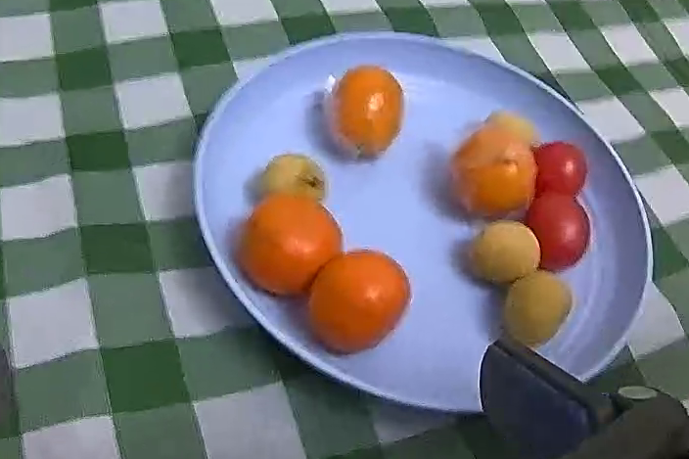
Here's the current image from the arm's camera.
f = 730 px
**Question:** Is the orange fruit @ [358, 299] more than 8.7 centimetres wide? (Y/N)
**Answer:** N

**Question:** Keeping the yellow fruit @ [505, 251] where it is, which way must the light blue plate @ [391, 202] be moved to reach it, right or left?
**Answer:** right

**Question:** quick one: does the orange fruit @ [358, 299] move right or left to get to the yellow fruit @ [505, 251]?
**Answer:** right

